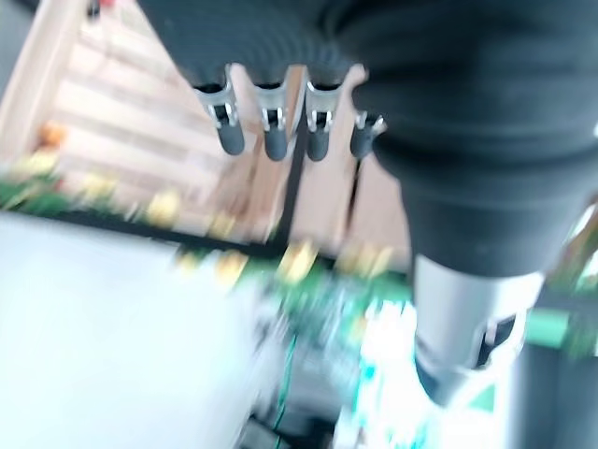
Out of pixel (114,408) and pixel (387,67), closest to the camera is pixel (387,67).
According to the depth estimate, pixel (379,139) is 8.1 cm from the camera.
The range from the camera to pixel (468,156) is 6.5 cm.
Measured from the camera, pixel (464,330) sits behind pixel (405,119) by 3.6 cm.
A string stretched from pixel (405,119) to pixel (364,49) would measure 1.8 cm.
